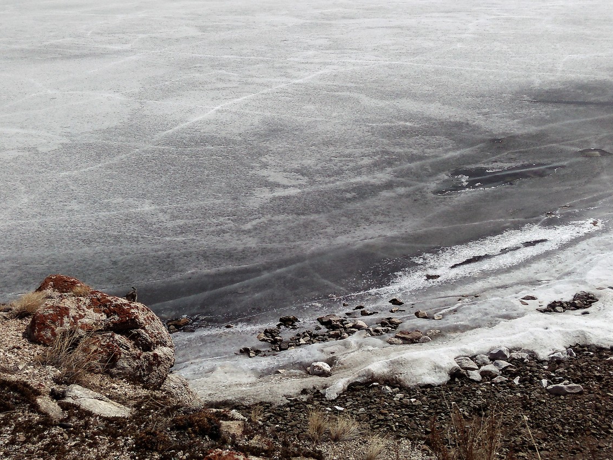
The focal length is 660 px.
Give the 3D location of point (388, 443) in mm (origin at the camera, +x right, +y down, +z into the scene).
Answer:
(422, 1099, 3385)

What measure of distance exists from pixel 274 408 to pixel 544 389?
5.25ft

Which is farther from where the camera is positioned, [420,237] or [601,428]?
[420,237]

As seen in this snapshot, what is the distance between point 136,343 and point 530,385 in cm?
244

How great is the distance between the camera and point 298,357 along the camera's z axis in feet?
15.2

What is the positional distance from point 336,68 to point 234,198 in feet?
17.6

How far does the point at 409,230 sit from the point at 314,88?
15.5ft

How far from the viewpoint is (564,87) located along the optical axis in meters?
10.6

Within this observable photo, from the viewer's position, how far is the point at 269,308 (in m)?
5.42

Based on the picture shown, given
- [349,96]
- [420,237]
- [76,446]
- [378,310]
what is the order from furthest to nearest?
[349,96]
[420,237]
[378,310]
[76,446]

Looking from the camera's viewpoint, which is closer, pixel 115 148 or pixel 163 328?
pixel 163 328

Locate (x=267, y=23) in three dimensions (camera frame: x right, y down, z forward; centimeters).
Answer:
(-93, -492, 1570)

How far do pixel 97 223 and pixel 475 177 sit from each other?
4208mm

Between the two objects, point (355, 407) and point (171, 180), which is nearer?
point (355, 407)

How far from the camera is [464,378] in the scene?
4.09 meters

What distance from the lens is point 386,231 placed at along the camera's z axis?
6.49m

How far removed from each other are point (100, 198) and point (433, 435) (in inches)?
201

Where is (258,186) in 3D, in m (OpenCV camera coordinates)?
(-0.54, -0.48, 7.38)

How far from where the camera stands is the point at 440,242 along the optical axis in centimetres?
632

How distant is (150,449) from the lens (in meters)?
3.09

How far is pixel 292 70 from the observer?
11.6m

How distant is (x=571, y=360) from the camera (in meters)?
4.20

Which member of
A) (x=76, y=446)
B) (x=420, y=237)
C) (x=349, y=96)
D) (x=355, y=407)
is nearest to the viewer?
(x=76, y=446)
